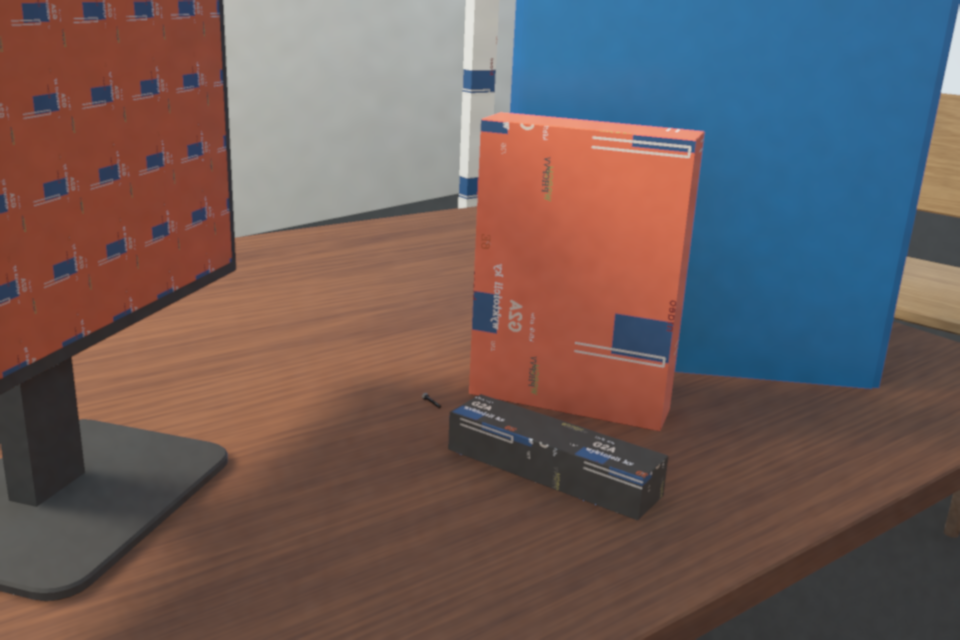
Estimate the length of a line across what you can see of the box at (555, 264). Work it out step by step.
Actual span: about 19.9 cm
Edge pixels: (475, 255), (685, 281)
Span in the image = sqrt((685 - 475)^2 + (281 - 255)^2) = 212 px
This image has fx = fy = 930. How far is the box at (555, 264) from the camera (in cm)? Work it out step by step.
Distance = focal length * actual span / span in the image = 930 * 19.9 / 212 = 87.3 cm
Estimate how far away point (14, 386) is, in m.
0.642
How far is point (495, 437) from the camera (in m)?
0.792
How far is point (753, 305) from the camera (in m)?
0.983
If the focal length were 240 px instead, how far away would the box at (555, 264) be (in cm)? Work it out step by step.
Distance = focal length * actual span / span in the image = 240 * 19.9 / 212 = 22.5 cm
